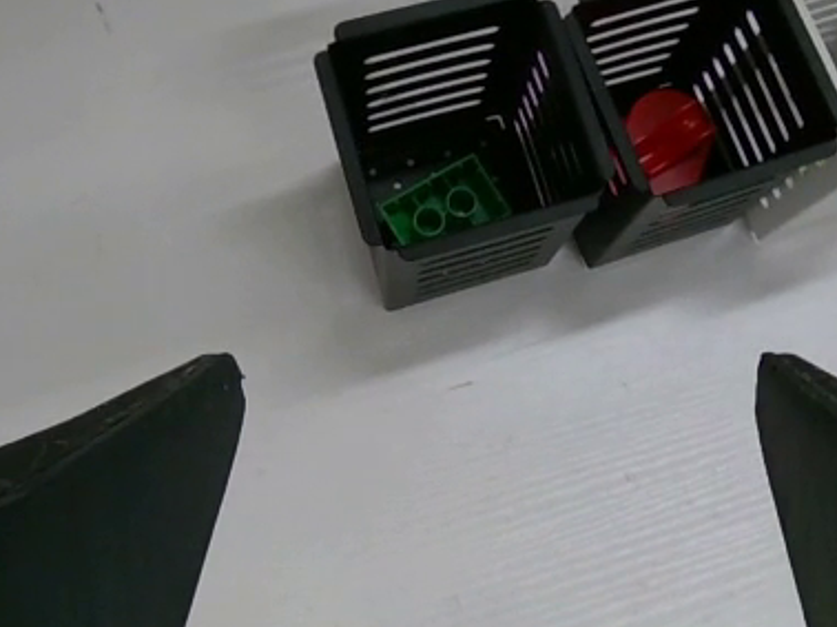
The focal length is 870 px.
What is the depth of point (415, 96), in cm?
34.8
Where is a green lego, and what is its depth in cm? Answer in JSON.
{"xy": [459, 198], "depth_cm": 37.8}
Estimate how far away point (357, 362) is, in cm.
36.9
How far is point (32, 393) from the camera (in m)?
0.346
